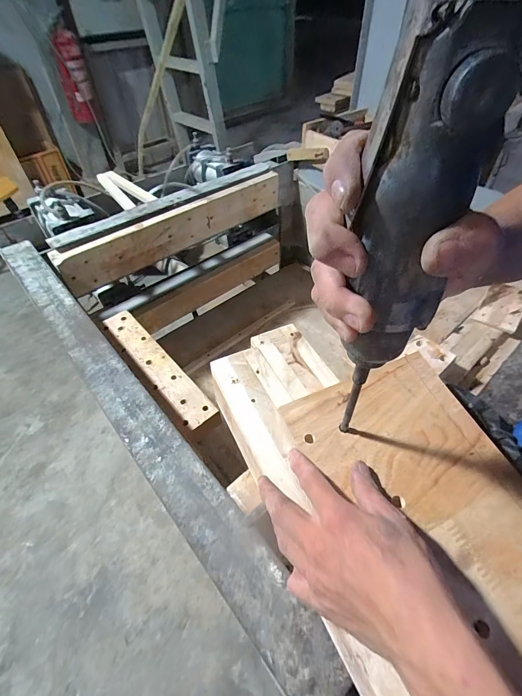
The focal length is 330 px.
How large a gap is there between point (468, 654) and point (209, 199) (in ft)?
3.105

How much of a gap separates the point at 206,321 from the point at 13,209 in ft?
6.297

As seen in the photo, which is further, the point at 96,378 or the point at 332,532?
the point at 96,378

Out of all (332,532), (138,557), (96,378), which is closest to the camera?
(332,532)

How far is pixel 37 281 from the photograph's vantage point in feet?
2.185

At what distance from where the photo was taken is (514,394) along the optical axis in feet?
1.502

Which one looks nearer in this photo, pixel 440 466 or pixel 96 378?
pixel 440 466

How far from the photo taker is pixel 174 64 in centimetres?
205.4

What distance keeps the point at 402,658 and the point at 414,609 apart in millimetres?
26

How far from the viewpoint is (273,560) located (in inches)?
13.16

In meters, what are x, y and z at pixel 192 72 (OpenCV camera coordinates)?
(-0.433, -1.750, 2.098)

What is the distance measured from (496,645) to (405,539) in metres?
0.088

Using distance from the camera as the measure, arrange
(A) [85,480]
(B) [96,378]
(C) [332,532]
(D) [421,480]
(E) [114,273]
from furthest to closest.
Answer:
(A) [85,480], (E) [114,273], (B) [96,378], (D) [421,480], (C) [332,532]

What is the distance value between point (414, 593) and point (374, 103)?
1.627 m

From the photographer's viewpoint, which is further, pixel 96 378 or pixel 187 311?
pixel 187 311

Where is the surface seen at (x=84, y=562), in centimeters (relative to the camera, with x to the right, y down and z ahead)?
(-56.6, 68.8, 106.1)

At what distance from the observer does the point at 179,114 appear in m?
2.370

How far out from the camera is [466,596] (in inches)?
8.92

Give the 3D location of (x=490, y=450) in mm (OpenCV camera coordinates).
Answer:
(205, 92, 296)

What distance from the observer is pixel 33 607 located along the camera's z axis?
98.1 cm

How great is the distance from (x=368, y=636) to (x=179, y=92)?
2.811 metres

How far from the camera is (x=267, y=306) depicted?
1302mm

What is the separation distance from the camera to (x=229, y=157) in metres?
1.022
